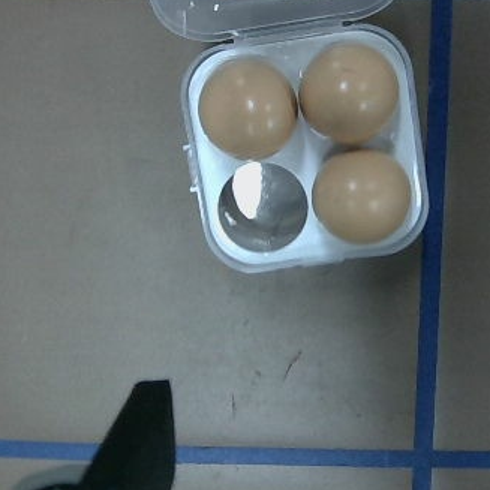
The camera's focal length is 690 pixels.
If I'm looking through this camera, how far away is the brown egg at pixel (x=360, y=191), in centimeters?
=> 28.6 cm or so.
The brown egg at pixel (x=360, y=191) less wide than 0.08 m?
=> yes
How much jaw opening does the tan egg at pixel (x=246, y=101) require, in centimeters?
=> About 4.0 cm, judging by the image.
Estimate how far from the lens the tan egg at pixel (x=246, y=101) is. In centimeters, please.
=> The tan egg at pixel (x=246, y=101) sits about 28.1 cm away.
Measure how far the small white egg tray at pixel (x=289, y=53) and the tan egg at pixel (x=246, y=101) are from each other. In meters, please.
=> Estimated: 0.035 m.
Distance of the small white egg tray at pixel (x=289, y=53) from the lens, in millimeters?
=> 302 mm from the camera.
